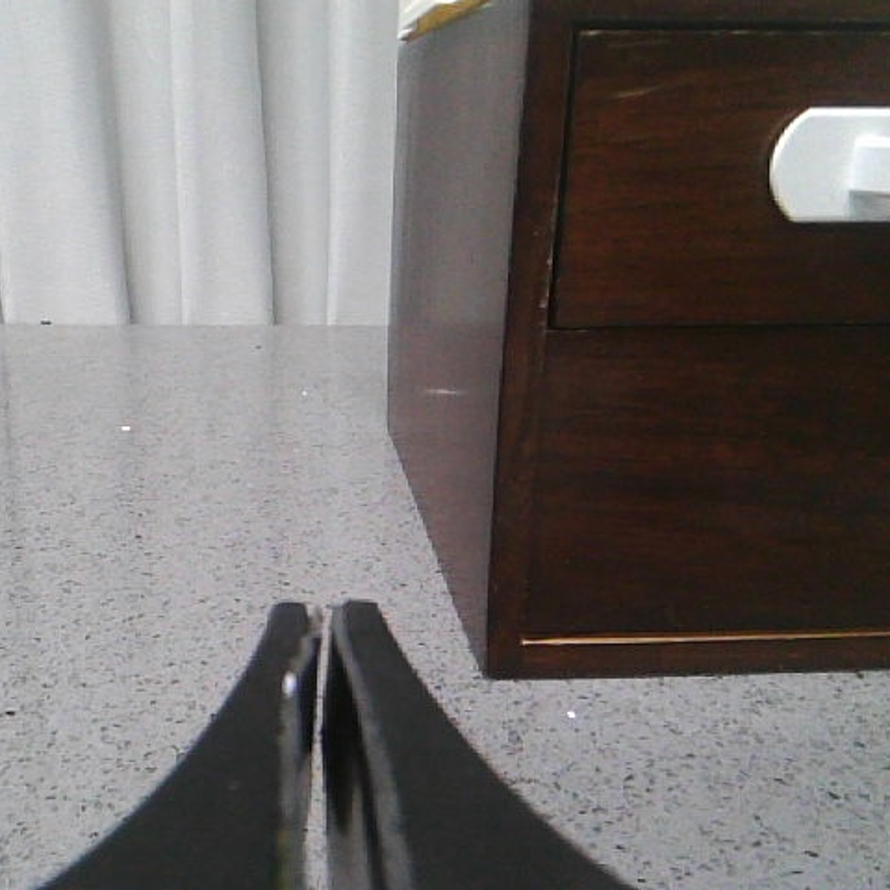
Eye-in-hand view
Taking the white handle as reference, does the drawer seen at (694, 186) lie to the right or left of it in the picture?
A: left
B: right
=> A
gripper needs to back off from the white handle — up or down in the frame?
A: down
B: up
=> A
In the direction the gripper is pointing, would moving 0.2 metres take the fingertips beyond the white handle?
A: Yes
B: No
=> A
